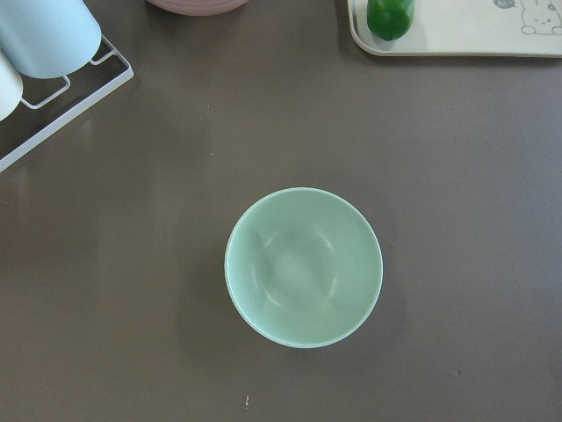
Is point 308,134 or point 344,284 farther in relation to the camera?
point 308,134

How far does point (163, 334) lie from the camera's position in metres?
0.37

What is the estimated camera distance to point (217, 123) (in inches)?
16.58

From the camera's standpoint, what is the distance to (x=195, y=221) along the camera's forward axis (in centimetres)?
39.7

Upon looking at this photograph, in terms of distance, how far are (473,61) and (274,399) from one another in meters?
0.43

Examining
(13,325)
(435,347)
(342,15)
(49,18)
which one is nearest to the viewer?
(49,18)

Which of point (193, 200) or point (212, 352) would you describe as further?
point (193, 200)

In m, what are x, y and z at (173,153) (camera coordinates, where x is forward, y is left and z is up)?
(0.409, 0.108, 0.060)

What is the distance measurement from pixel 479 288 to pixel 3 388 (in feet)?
1.47

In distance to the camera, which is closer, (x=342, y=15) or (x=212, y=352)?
(x=212, y=352)

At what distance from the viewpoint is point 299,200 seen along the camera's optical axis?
1.206 ft

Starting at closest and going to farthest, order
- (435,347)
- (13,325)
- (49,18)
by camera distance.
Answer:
(49,18) → (13,325) → (435,347)

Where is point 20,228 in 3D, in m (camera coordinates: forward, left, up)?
(0.376, 0.241, -0.014)

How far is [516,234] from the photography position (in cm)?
43.2

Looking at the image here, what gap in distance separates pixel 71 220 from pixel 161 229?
8.3 cm

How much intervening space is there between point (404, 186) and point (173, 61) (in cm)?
27.7

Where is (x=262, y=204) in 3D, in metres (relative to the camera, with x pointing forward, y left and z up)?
(0.356, 0.016, 0.008)

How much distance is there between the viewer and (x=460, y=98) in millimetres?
461

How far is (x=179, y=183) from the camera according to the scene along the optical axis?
403 millimetres

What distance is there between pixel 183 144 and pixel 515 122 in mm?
369

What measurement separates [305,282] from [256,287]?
0.05m

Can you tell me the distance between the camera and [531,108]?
1.541ft

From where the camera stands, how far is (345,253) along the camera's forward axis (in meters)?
0.38
